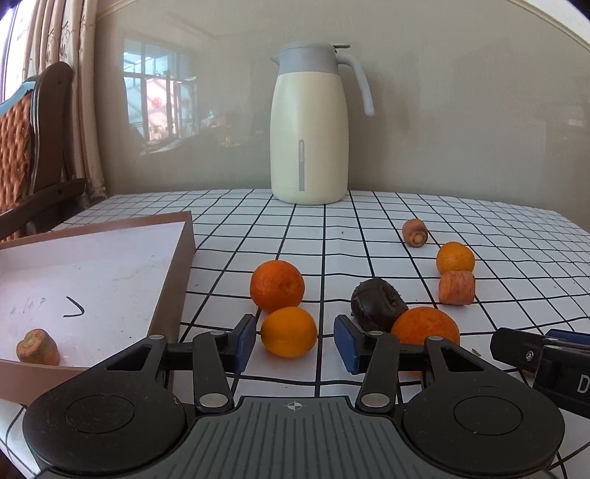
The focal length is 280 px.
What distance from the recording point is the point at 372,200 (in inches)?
18.40

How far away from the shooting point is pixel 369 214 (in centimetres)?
40.1

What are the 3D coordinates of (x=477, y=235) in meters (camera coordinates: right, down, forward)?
(0.258, -0.026, 0.327)

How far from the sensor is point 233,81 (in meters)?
0.481

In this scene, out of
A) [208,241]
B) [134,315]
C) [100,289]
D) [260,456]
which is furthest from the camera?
[208,241]

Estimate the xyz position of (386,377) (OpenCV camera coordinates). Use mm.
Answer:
(26, 35, 70)

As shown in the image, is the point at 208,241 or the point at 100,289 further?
the point at 208,241

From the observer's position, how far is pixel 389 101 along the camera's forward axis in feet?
1.519

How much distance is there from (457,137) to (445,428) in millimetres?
597

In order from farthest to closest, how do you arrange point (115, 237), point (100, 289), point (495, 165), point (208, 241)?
point (495, 165) > point (208, 241) > point (115, 237) > point (100, 289)

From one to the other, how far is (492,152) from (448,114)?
138 millimetres

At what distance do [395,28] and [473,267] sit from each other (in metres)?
0.501

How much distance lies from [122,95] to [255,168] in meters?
0.410

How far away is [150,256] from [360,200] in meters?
0.339

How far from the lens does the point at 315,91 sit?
0.362m

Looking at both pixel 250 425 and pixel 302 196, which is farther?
pixel 302 196

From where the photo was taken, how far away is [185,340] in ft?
0.574

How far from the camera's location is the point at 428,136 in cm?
48.1

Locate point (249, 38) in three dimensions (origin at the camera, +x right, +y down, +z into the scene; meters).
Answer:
(-0.094, -0.444, 0.435)

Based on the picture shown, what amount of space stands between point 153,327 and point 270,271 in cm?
9.0

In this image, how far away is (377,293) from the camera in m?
0.172

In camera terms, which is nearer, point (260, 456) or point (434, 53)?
point (260, 456)

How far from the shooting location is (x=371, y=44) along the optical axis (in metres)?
0.414
